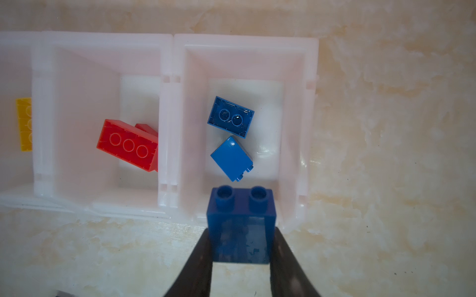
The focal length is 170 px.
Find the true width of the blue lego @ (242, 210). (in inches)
1.2
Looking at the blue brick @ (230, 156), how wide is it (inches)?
1.5
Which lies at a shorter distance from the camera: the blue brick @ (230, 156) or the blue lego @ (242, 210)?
blue lego
